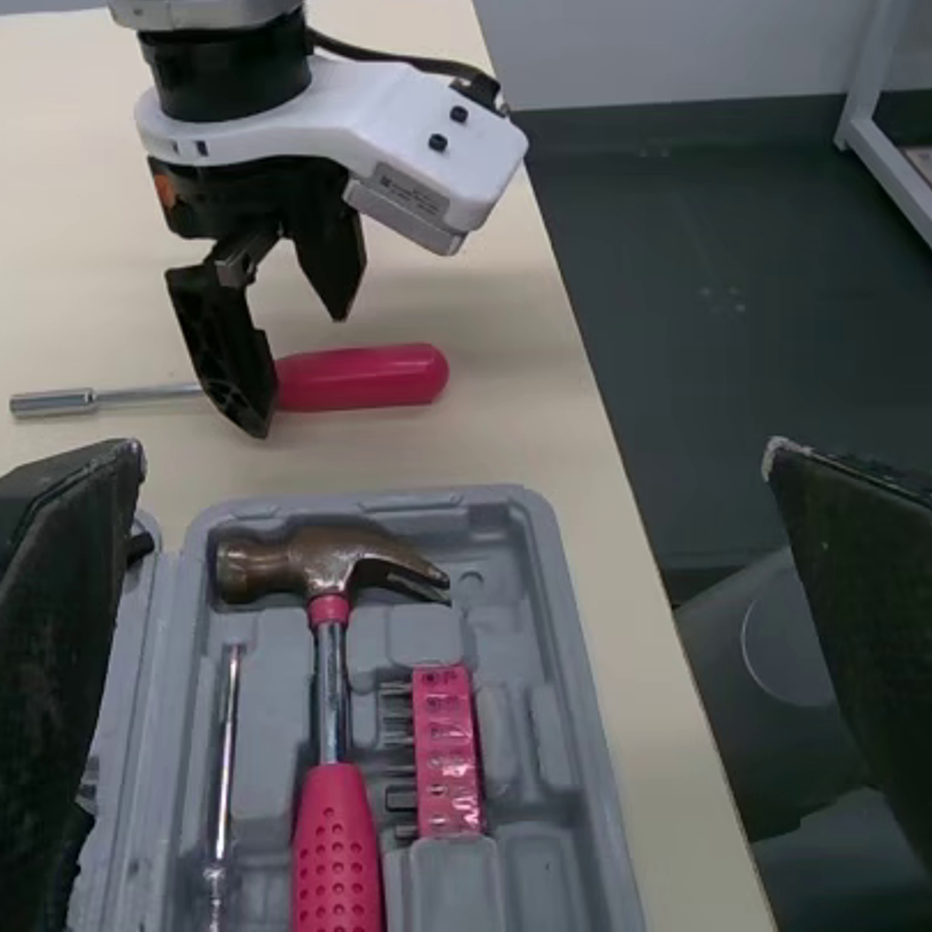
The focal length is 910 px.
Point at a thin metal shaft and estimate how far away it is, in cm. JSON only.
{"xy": [333, 690], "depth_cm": 25.2}
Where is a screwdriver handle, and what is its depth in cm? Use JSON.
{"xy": [337, 850], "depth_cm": 22.1}
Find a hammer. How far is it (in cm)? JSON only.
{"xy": [321, 564], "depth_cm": 28.1}
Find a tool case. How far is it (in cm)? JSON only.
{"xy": [547, 863], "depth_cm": 22.4}
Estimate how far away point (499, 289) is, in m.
0.393
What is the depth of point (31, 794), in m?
0.068
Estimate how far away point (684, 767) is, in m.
0.245
